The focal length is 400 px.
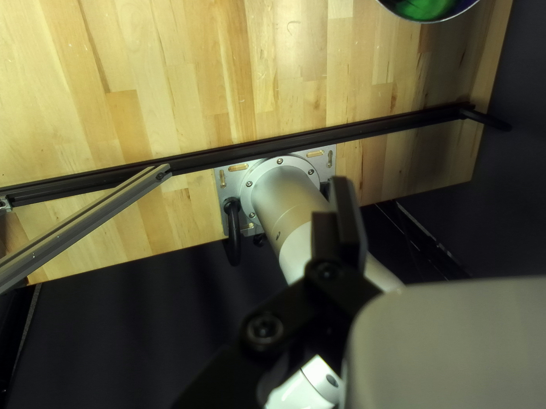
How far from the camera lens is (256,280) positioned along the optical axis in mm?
849

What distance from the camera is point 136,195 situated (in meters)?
0.489

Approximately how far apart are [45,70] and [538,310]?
20.07 inches

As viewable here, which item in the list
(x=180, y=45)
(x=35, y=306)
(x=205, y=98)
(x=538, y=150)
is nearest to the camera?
(x=180, y=45)

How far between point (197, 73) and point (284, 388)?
0.369 metres

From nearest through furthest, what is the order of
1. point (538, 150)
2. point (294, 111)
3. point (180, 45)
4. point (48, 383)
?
point (180, 45) < point (294, 111) < point (538, 150) < point (48, 383)

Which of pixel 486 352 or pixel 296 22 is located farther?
pixel 296 22

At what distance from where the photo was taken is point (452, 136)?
669 millimetres

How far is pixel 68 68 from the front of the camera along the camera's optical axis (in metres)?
0.457

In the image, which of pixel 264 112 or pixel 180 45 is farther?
pixel 264 112

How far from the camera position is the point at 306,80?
544 millimetres

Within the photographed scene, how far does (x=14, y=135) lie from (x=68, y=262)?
7.53 inches

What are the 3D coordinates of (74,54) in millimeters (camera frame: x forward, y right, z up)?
(451, -216, 165)

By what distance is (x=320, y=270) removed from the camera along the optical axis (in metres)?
0.102

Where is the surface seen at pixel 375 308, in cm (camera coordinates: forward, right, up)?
(7.4, 1.9, -2.0)

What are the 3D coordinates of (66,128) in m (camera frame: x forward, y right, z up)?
(0.489, -0.244, 0.090)

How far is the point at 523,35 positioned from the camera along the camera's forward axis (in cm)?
57.9

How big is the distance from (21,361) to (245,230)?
48.2 cm

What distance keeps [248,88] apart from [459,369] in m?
0.501

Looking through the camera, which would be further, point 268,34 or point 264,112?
point 264,112

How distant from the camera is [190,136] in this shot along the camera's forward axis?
1.769 ft

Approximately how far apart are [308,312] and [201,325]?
2.345 feet

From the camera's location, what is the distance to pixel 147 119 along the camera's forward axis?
510 millimetres
